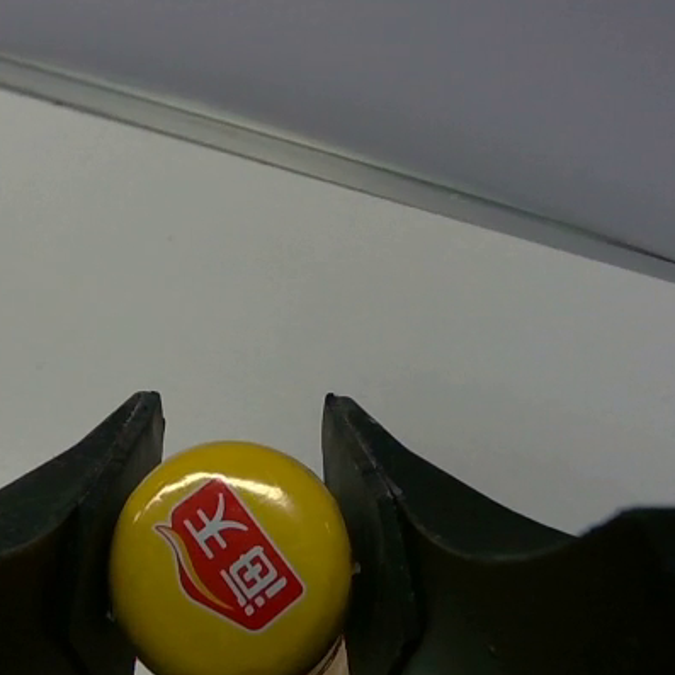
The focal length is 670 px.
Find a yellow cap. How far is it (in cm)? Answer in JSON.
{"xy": [230, 550], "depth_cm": 8.4}
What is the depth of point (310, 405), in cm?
43.0
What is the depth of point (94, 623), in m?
0.083
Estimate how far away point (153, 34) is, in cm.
51.3
